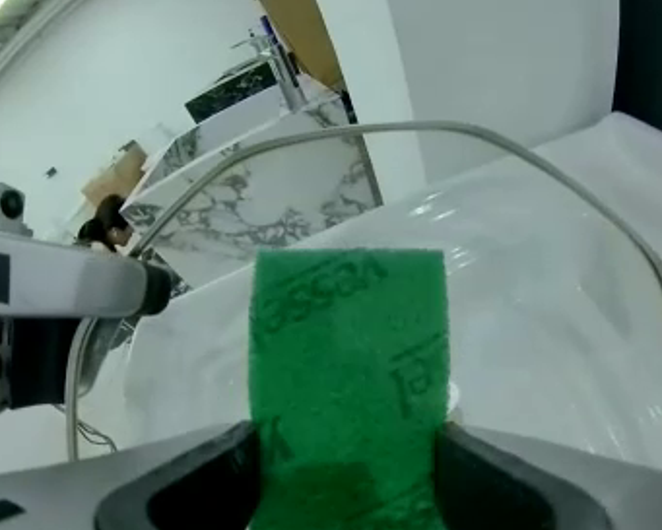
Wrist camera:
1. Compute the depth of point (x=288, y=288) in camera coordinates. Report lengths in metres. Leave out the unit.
0.104
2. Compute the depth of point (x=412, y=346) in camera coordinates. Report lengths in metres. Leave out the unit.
0.099
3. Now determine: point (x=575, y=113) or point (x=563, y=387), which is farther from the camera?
point (x=575, y=113)
